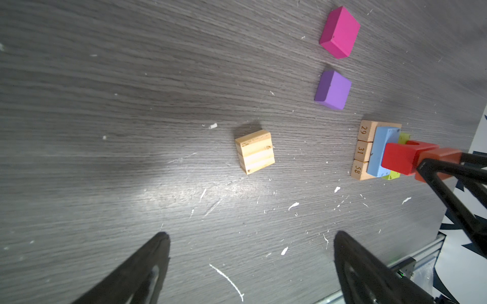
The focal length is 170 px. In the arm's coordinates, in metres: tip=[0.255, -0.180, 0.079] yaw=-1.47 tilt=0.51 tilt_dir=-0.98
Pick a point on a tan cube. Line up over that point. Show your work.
Tan cube: pixel (254, 151)
Spot straight below the gripper: (214, 187)
Gap right in the picture ≈ 0.033 m
Gap up in the picture ≈ 0.032 m
Picture right, in the arm's axes = (cos(yaw), sin(yaw)) = (cos(-1.47), sin(-1.47)) = (0.101, -0.995)
Picture up, in the arm's axes = (-sin(yaw), cos(yaw)) = (0.995, 0.101)
Move = gap right · picture right + gap up · picture up = 0.033 · (0.101, -0.995) + 0.032 · (0.995, 0.101) = (0.035, -0.030) m
Goal = tip + move = (0.255, -0.180) + (0.035, -0.030) = (0.290, -0.210) m
Distance to move = √(0.035² + (-0.030)²) = 0.046 m
Lined up before the move (within 0.02 m)? 0.046 ≥ 0.02, so no
